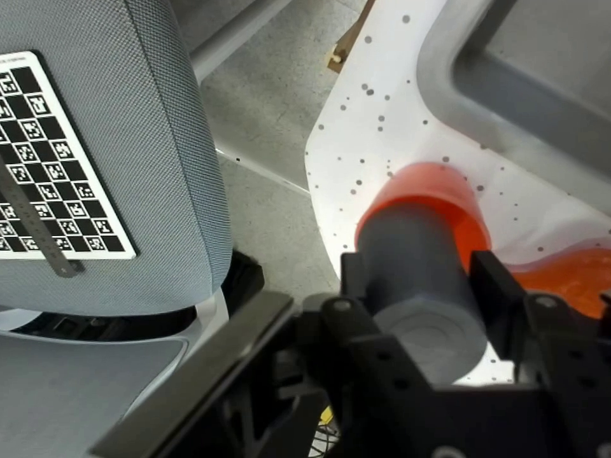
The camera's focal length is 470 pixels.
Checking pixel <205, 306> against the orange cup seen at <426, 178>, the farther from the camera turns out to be pixel <205, 306>.
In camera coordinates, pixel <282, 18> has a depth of 742 millimeters.
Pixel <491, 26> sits 223 millimeters from the camera.
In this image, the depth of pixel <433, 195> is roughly 191 millimeters.
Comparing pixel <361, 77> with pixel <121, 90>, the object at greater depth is pixel <121, 90>.
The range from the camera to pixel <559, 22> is 215 millimeters.
